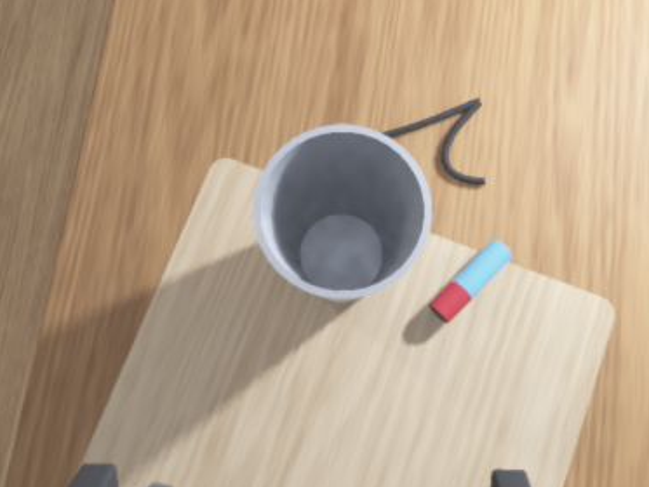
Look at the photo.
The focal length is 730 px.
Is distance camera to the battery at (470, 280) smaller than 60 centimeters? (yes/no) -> Yes.
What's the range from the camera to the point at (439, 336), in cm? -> Close to 38.3 centimeters.
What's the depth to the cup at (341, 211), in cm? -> 38.8 centimeters, roughly.
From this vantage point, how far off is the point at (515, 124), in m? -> About 0.405 meters.
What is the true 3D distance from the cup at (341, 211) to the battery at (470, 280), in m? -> Around 0.077 meters, point to point.
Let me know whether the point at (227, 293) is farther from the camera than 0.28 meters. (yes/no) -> Yes.
